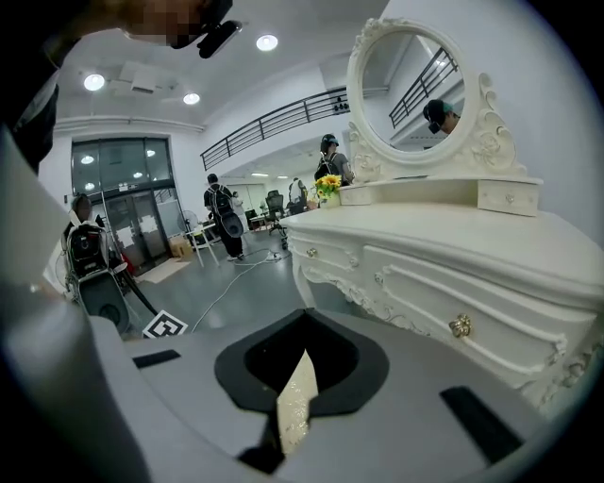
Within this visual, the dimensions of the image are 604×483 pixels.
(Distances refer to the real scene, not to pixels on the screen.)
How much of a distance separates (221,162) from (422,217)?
613.1cm

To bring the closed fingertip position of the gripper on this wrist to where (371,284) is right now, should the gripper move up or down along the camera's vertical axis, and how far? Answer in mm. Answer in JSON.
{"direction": "down", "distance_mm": 40}

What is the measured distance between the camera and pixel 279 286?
5.034 feet

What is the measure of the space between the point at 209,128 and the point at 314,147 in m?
4.386

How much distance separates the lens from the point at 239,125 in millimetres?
3841

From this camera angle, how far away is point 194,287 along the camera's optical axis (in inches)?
71.11

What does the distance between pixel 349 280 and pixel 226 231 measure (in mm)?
2382

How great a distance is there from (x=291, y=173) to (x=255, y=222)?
229.5 centimetres

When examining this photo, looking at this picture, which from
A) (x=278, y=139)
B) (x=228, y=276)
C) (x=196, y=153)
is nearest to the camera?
(x=228, y=276)

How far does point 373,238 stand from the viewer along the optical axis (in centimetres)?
25.1

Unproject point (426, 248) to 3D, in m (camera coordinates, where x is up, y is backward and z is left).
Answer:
(-0.009, -0.165, -0.169)

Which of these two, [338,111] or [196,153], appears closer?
[338,111]

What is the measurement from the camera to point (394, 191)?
1.469ft

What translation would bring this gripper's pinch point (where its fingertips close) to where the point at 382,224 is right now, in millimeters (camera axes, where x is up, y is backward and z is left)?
(88, -171, -170)

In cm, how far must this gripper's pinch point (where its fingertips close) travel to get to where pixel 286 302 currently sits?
127.1

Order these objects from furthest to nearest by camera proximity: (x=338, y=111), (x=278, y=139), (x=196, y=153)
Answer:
(x=196, y=153), (x=278, y=139), (x=338, y=111)

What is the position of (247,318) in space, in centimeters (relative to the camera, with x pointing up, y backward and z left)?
(-67.7, -112.8, 50.4)

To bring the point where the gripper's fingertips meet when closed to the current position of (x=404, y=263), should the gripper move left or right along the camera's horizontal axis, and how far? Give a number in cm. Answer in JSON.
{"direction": "right", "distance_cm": 16.8}

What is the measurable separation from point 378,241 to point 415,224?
0.093m

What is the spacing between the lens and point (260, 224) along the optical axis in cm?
520.7

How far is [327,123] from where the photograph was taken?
10.312 feet

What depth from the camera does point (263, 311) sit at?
46.71 inches

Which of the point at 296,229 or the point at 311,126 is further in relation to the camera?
the point at 311,126

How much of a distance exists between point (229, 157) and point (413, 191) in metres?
5.724

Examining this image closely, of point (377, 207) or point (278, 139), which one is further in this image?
point (278, 139)

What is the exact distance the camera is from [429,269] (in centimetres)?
16.5

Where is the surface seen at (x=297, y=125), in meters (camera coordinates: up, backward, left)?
(3.276, -3.394, 0.201)
